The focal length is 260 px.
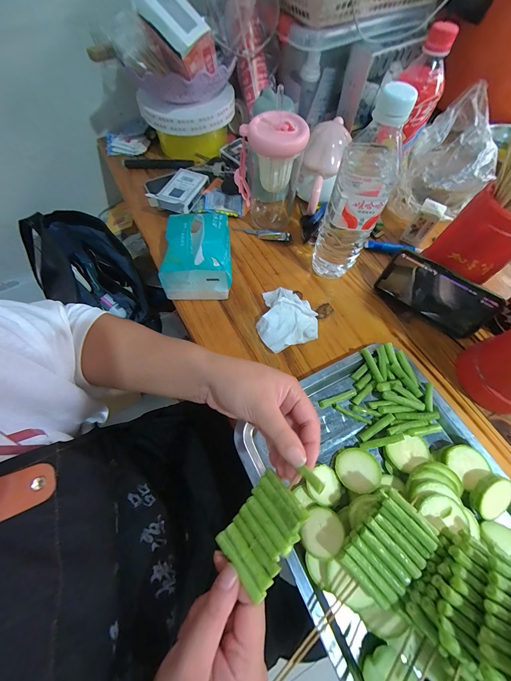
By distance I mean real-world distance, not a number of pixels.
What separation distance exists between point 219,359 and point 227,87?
0.552m

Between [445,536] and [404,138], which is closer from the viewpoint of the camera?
[445,536]

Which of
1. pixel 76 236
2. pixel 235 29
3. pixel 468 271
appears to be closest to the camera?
pixel 468 271

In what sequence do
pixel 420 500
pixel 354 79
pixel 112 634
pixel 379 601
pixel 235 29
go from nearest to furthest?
pixel 112 634
pixel 379 601
pixel 420 500
pixel 235 29
pixel 354 79

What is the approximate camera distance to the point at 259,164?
1.212 feet

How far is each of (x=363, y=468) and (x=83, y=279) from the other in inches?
30.48

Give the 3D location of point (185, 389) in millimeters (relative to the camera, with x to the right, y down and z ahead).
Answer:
(-69, 48, 257)

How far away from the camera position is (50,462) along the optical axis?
19.3 cm

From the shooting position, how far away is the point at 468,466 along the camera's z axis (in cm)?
29.3

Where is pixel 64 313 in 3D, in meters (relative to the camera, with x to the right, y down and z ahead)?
(-0.208, -0.029, 0.282)

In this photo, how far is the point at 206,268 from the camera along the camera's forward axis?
1.145ft

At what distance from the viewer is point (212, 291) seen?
0.383 metres

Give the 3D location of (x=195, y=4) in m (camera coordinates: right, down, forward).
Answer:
(-0.111, -0.622, 0.480)

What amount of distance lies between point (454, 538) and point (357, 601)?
103 mm

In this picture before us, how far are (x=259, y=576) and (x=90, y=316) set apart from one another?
0.291 m

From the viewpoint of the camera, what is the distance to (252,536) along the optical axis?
0.672ft

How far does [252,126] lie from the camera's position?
0.342 metres

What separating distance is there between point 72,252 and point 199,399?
64.4 cm

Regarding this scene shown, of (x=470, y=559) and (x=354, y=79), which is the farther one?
(x=354, y=79)

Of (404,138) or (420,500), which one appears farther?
(404,138)

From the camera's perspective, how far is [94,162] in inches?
25.15

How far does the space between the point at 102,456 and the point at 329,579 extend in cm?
24.6

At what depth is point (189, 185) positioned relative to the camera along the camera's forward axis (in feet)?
1.526
